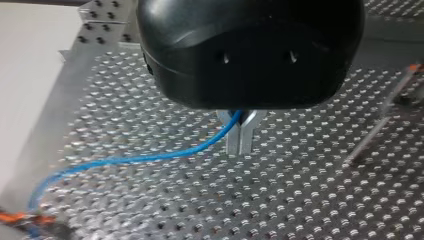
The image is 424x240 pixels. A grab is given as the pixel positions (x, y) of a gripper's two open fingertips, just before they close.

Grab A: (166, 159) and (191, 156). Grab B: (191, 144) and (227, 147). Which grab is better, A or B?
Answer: B

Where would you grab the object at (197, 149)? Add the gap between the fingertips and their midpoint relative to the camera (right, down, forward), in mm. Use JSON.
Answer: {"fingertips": [[180, 167], [186, 141]], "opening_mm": 36, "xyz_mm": [-38, 33, 369]}

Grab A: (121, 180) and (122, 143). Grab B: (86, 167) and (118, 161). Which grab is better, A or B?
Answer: A

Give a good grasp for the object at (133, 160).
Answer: [[85, 151], [87, 186]]

